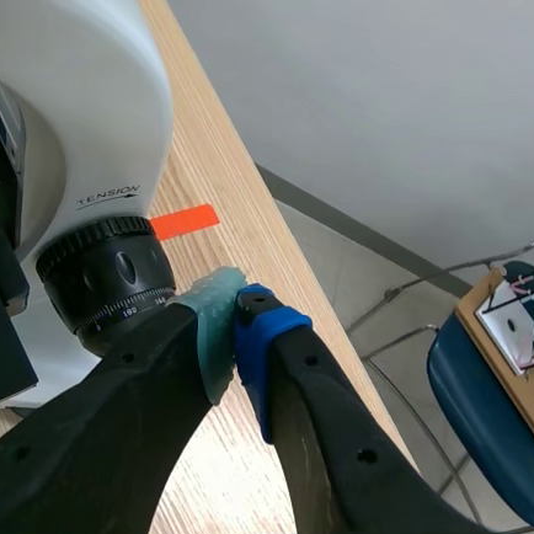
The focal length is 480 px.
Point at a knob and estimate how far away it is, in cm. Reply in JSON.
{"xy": [112, 288], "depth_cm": 20.3}
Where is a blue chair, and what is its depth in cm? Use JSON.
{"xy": [495, 420], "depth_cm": 92.0}
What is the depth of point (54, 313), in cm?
27.2
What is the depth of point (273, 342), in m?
0.100
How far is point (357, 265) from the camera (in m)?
1.543
